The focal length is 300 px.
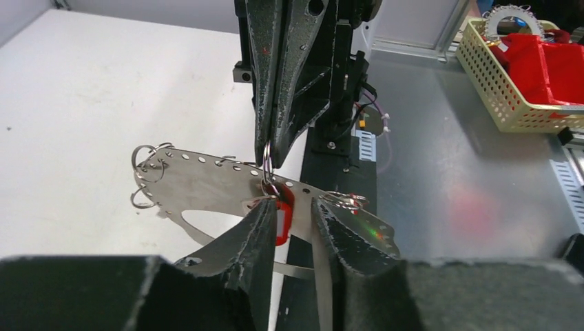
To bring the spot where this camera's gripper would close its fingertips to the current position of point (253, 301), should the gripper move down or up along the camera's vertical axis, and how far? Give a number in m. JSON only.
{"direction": "down", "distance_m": 0.020}

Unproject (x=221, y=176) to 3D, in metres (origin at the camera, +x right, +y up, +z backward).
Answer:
(-0.040, -0.004, -0.159)

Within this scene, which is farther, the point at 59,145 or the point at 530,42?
the point at 530,42

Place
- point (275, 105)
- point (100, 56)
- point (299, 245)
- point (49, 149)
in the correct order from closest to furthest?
point (275, 105)
point (299, 245)
point (49, 149)
point (100, 56)

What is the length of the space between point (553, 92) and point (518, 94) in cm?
12.3

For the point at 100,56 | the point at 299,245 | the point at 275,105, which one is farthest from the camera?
the point at 100,56

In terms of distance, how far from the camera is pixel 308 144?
531 millimetres

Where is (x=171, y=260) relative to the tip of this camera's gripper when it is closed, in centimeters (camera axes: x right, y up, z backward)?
(-16.7, -10.5, -25.1)

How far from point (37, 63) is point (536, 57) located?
3.216 feet

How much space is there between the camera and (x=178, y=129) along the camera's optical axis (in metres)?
0.531

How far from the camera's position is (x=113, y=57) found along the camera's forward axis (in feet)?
2.095

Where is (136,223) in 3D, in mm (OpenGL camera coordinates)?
(-229, -79, -426)

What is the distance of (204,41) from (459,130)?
23.26 inches

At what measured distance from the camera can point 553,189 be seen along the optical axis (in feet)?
1.703

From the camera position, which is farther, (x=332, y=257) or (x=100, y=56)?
(x=100, y=56)

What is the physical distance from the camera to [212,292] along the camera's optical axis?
4.8 cm

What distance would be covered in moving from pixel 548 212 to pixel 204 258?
0.611 meters

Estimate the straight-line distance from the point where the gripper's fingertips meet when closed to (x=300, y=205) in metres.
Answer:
0.005

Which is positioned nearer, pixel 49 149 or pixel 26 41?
pixel 49 149

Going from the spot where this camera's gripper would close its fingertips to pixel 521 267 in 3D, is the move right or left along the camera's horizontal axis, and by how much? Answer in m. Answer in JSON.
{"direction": "right", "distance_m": 0.027}

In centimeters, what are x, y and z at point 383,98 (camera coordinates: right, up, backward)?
(18.3, 14.5, -62.4)

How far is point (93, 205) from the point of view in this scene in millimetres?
436

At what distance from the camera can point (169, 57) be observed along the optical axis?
65.2cm

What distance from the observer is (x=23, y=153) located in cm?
48.2

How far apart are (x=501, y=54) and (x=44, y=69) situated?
92.8cm

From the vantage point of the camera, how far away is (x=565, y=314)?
0.030 metres

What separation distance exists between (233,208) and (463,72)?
2.365 feet
